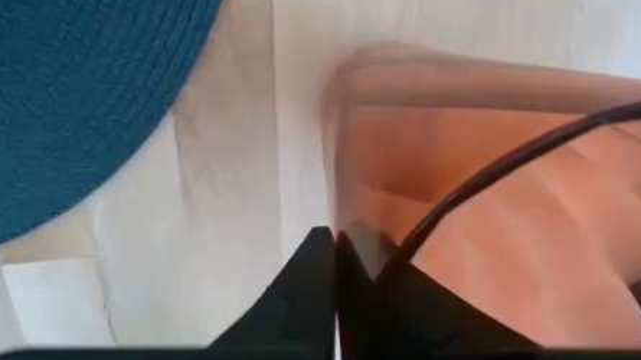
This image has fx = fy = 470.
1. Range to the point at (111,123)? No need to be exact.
Maybe 0.19 m.
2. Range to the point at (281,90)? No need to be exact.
Maybe 0.21 m.
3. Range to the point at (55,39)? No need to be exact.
Maybe 0.18 m.
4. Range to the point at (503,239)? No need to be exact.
Maybe 0.25 m.
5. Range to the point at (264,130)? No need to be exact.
Maybe 0.21 m.
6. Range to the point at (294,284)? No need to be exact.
Maybe 0.07 m.
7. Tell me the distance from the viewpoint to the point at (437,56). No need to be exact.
I'd estimate 0.22 m.
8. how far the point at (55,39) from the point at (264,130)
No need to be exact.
Looks like 0.09 m.
